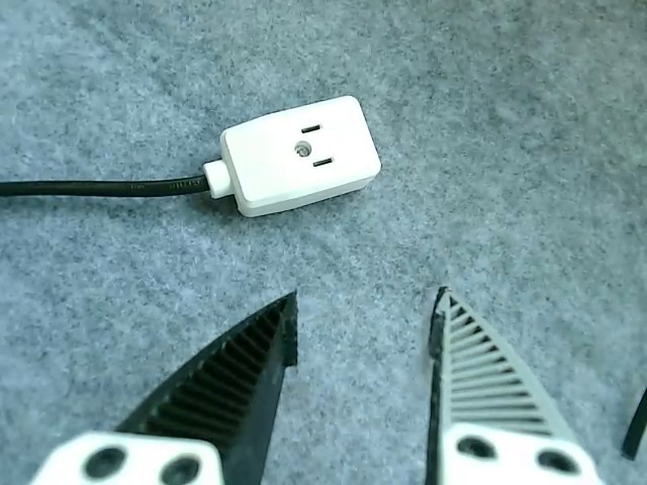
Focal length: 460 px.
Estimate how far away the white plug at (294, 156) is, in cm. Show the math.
True size ≈ 5.7 cm
Edges: (208, 182), (370, 135)
Size in the image = √((370 − 208)² + (182 − 135)²) = 169 px
Depth = focal length × true size ÷ size in the image = 460 × 5.7 ÷ 169 = 15.5 cm
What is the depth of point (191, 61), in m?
0.17
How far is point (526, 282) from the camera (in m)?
0.18
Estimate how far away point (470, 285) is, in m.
0.17
